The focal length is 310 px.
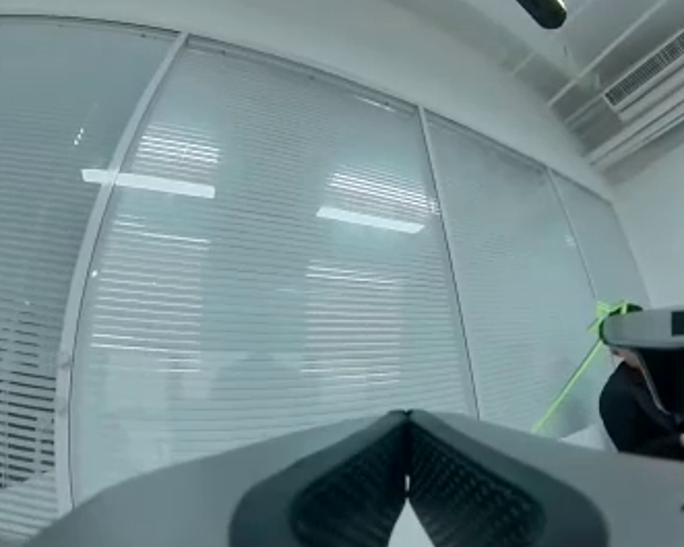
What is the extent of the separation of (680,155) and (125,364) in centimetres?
343.0

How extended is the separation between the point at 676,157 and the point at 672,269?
939 mm

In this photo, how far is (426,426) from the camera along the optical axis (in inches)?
3.73

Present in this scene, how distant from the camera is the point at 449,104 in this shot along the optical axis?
1392mm

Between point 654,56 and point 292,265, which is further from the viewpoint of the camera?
point 654,56

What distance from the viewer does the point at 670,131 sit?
1549 millimetres

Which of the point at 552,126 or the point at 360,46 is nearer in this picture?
the point at 360,46

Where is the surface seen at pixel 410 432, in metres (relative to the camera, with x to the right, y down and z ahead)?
(0.022, 0.056, 0.100)

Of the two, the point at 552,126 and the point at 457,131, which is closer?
the point at 457,131

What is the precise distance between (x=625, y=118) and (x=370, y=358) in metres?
2.625

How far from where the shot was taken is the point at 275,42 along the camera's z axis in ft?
3.510

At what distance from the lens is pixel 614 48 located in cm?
152.8

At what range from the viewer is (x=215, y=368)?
2.277 ft

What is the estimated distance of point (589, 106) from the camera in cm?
199.0

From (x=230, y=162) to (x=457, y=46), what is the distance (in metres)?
1.891

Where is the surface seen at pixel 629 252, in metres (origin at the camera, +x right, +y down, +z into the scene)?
(2.220, -0.136, 1.807)

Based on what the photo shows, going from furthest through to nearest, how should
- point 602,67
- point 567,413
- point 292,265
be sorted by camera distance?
1. point 602,67
2. point 567,413
3. point 292,265

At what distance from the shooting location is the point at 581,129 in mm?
2154

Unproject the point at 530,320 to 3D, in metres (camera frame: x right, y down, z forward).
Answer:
(0.752, 0.204, 1.112)

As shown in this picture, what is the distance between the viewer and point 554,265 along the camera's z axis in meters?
1.306

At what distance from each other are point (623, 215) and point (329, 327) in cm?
272.5

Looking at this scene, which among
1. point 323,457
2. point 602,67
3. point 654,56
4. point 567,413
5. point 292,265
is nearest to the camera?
point 323,457

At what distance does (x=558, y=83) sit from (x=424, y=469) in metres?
3.098
